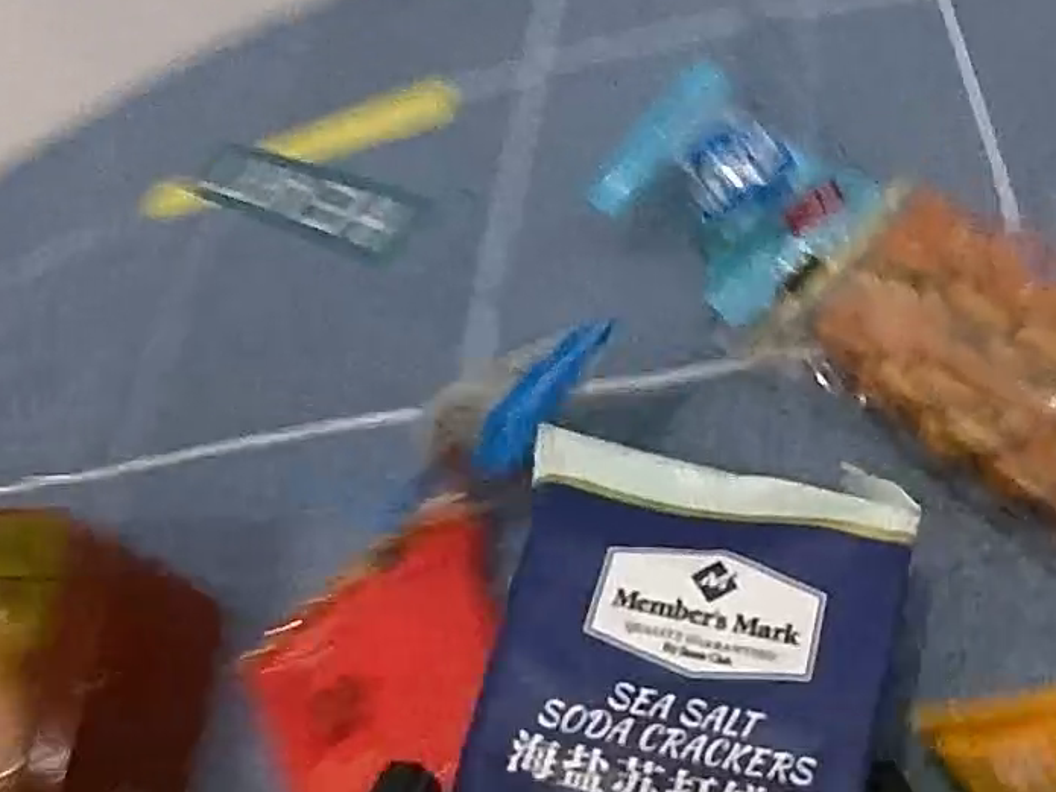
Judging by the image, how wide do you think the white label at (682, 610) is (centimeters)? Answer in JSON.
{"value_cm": 1.7}

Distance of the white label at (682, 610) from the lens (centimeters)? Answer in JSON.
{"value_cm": 12.1}

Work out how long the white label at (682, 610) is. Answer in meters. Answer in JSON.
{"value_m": 0.030}

